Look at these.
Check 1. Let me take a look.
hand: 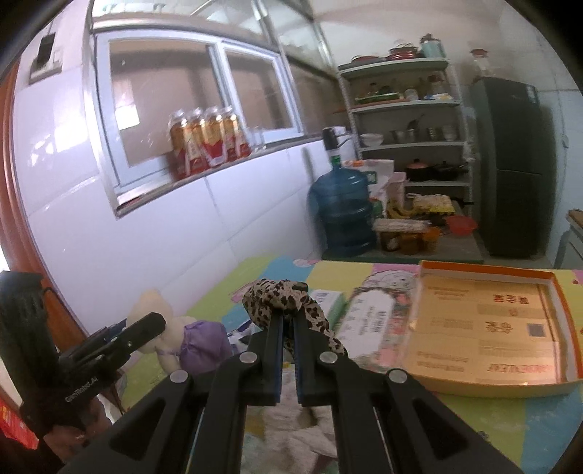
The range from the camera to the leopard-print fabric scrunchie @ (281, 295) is 11.7 centimeters.
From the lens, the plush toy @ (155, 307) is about 16.2 centimeters away.
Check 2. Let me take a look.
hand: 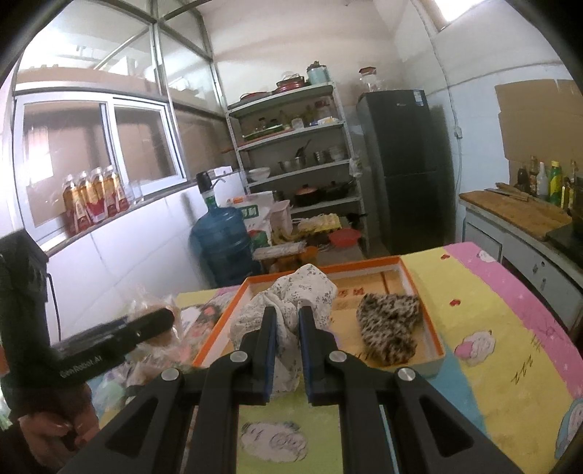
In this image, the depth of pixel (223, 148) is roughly 192.0 centimeters.
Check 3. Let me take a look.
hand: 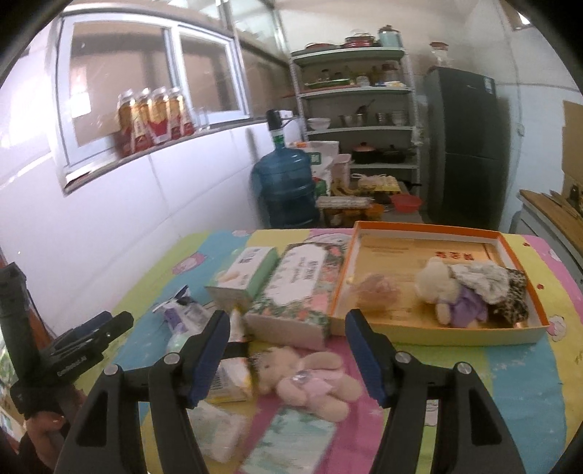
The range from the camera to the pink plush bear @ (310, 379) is 17.6 centimeters.
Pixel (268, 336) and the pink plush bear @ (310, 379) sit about 7.8 centimeters from each other.
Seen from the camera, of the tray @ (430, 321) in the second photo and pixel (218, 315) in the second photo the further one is pixel (218, 315) in the second photo.
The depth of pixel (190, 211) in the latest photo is 62.8 centimeters.
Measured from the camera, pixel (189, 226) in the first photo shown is 50.2 centimeters away.
